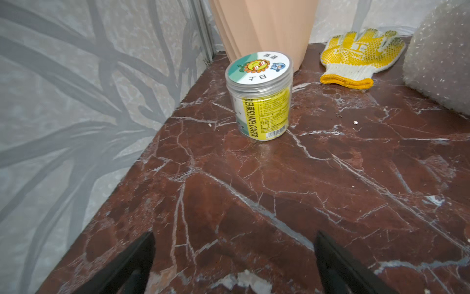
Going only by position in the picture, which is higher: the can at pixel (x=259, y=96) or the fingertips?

the can at pixel (x=259, y=96)

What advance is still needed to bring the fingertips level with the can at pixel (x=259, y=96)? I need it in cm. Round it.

approx. 13 cm

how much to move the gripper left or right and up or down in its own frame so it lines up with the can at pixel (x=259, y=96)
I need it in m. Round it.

0.03 m right and 0.05 m up

